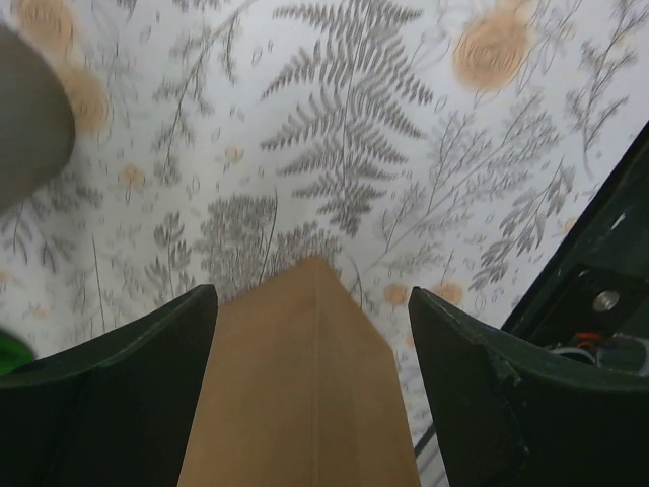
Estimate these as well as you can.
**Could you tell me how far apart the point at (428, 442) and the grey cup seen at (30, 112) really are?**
17.6 inches

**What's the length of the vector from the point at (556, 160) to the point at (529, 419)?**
9.4 inches

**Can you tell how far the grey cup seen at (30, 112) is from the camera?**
7.8 inches

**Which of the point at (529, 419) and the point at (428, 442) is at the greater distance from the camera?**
the point at (428, 442)

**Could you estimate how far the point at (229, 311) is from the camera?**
11.4 inches

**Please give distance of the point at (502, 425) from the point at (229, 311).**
9.3 inches

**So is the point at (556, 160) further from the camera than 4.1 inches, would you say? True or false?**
true

